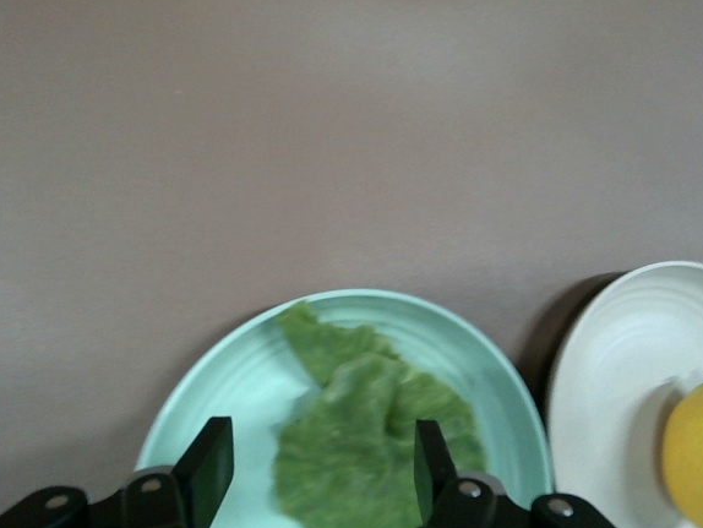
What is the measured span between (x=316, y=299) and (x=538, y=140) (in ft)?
0.587

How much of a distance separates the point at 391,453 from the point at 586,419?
12.2 centimetres

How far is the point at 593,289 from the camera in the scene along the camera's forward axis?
29.2 centimetres

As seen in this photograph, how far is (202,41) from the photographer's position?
0.249 meters

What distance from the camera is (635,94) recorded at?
1.063ft

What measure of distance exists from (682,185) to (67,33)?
382 mm

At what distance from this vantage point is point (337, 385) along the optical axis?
0.231 metres

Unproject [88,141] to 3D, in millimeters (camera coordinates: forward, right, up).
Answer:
(227, -126, 59)

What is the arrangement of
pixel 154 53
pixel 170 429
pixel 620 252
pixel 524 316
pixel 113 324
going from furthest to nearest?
pixel 620 252, pixel 524 316, pixel 154 53, pixel 113 324, pixel 170 429

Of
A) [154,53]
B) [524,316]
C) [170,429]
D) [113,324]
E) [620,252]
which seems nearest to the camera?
[170,429]

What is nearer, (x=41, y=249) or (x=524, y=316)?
(x=41, y=249)

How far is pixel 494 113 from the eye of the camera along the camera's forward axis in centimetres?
29.1

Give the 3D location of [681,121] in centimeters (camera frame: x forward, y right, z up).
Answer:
(33.2, 23.2, 10.0)

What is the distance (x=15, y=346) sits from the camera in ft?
0.678

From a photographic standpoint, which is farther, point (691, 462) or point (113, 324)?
point (691, 462)

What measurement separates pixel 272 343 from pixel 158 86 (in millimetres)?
141

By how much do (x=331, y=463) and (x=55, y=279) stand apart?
153 millimetres

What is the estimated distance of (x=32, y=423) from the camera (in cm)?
20.4

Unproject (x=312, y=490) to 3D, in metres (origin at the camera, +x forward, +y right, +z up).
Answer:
(0.222, -0.018, -0.108)

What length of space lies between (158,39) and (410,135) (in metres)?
0.142

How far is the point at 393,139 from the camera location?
270 mm

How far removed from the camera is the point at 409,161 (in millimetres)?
271

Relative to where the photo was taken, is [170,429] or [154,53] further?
[154,53]
